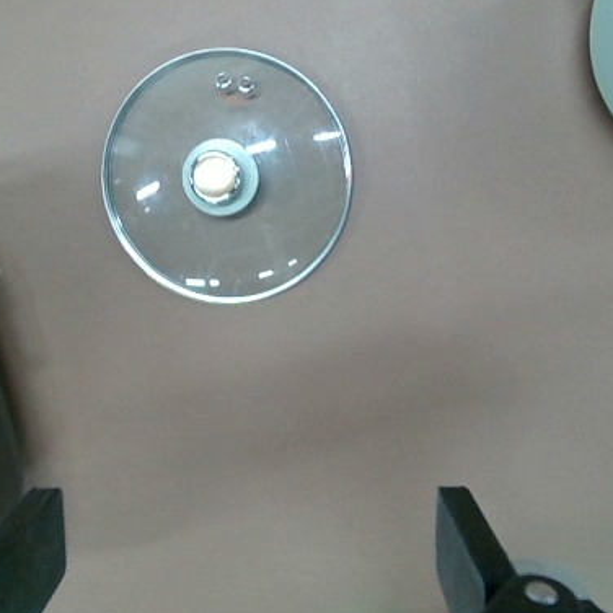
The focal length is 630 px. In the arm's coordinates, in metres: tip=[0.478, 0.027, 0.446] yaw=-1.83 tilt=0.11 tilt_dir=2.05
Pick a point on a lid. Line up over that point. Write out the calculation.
Lid: pixel (227, 176)
Going straight down, the gripper lands at: (318, 252)
Offset right in the image ≈ -0.075 m
Offset up in the image ≈ 0.075 m
Image right, in the arm's axes = (cos(yaw), sin(yaw)) = (cos(-1.83), sin(-1.83)) = (-0.256, -0.967)
Image up, in the arm's axes = (-sin(yaw), cos(yaw)) = (0.967, -0.256)
Move = offset right × image right + offset up × image up = -0.075 × (-0.256, -0.967) + 0.075 × (0.967, -0.256) = (0.092, 0.053) m
Target = tip + move = (0.478, 0.027) + (0.092, 0.053) = (0.570, 0.080) m
Length of the move = √(0.092² + 0.053²) = 0.106 m
Already lined up (within 0.02 m)? 0.106 ≥ 0.02, so no
